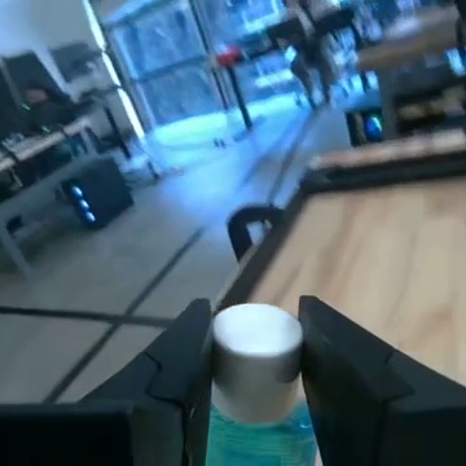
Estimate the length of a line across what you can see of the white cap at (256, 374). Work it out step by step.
True size ≈ 2.6 cm
Endpoints: (256, 422), (258, 305)
Size in pixels = sqrt((258 - 256)^2 + (422 - 305)^2) = 117 px
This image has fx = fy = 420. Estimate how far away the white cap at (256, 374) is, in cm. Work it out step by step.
Depth = focal length * true size / size in pixels = 420 * 2.6 / 117 = 9.3 cm
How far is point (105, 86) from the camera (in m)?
4.263
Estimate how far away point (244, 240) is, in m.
0.658
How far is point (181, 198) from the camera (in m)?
3.589
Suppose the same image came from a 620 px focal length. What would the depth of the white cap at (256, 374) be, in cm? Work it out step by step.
Depth = focal length * true size / size in pixels = 620 * 2.6 / 117 = 13.8 cm
